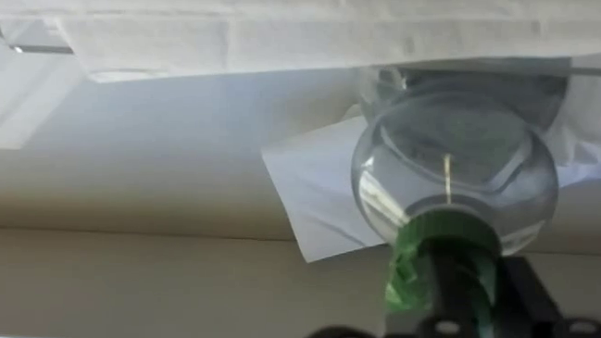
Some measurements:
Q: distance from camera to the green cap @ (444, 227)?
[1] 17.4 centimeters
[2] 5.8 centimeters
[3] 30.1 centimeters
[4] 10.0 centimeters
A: 1
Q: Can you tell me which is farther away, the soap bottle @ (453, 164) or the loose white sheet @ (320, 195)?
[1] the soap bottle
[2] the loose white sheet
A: 2
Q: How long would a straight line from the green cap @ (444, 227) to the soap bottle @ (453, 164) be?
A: 2.6 centimeters
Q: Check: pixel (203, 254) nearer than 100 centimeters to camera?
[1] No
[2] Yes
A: 2
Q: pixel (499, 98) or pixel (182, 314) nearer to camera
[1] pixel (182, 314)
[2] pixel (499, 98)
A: 2
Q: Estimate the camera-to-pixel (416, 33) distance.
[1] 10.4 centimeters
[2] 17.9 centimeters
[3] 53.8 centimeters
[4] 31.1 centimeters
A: 2
